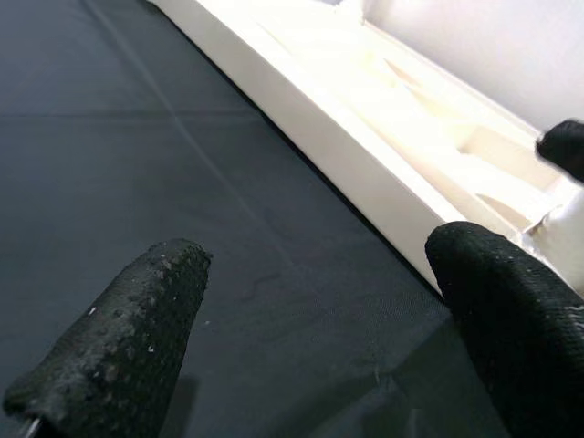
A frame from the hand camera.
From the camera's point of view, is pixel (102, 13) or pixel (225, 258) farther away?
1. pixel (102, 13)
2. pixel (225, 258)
1. pixel (102, 13)
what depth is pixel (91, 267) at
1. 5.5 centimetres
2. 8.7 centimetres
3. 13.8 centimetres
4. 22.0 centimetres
3. 13.8 centimetres
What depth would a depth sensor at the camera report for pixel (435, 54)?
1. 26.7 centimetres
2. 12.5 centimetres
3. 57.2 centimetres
3. 57.2 centimetres
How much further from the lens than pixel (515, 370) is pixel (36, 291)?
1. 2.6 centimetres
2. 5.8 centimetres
2. 5.8 centimetres
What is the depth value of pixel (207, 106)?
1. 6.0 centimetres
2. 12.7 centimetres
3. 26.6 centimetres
3. 26.6 centimetres
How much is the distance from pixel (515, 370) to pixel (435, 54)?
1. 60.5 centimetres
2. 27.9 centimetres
1. 60.5 centimetres
